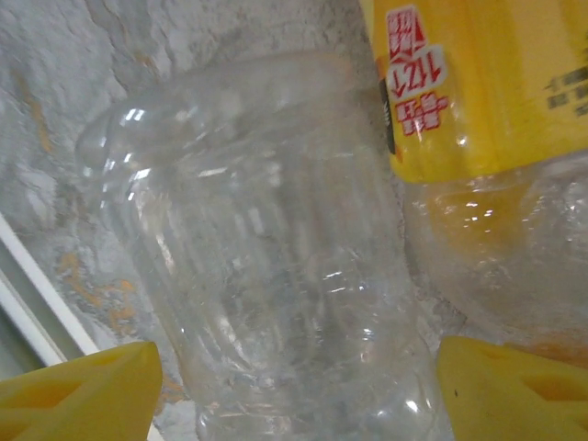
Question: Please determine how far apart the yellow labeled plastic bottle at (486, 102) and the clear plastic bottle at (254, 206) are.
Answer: 7.9 centimeters.

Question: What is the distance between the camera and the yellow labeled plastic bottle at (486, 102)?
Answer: 6.7 centimeters.

